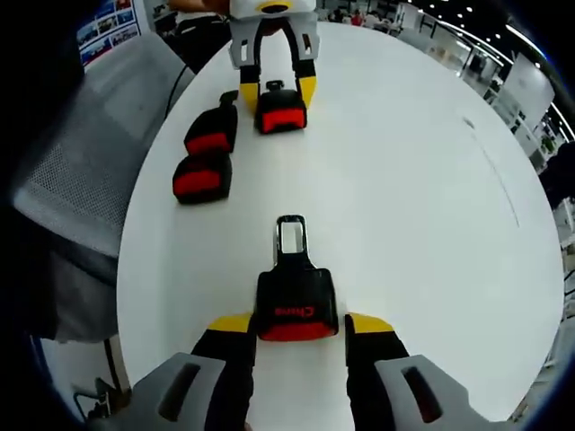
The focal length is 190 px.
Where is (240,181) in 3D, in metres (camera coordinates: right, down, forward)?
(-0.050, -0.039, 0.174)

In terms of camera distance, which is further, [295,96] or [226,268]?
[295,96]

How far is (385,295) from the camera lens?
133 millimetres

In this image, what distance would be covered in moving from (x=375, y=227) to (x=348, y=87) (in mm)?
255

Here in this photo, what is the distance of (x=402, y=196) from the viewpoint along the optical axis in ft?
0.554

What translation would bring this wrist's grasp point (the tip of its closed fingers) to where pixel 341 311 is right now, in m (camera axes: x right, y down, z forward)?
(0.033, 0.005, 0.005)

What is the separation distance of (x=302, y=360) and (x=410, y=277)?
111 millimetres

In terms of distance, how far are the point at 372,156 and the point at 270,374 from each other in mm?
228

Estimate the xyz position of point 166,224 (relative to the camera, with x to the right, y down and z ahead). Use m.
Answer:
(-0.124, 0.002, 0.157)

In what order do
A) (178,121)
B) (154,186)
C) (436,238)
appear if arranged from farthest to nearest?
(178,121), (154,186), (436,238)

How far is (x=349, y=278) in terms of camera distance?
5.49 inches

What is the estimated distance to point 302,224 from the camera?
153 mm

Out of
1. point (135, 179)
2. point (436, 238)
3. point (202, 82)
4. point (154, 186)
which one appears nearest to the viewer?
point (436, 238)

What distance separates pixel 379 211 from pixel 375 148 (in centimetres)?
8.3

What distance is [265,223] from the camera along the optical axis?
0.158 metres

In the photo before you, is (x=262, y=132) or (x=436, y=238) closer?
(x=436, y=238)

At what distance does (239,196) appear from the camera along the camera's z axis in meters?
0.168

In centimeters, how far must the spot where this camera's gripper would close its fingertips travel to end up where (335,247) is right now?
5.7

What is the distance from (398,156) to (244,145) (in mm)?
177

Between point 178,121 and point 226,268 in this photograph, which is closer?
point 226,268

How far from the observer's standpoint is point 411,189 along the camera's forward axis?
0.564 feet

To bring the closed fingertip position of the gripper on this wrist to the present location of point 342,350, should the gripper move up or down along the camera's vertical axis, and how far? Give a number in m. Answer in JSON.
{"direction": "down", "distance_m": 0.035}

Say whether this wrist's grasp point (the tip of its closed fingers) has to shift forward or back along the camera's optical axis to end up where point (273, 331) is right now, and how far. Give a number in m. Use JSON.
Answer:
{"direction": "back", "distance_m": 0.025}

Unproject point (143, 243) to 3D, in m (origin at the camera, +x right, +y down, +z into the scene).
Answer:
(-0.152, 0.021, 0.149)

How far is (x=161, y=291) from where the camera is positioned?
5.21 inches

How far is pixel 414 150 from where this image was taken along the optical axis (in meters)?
0.197

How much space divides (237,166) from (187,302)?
0.137m
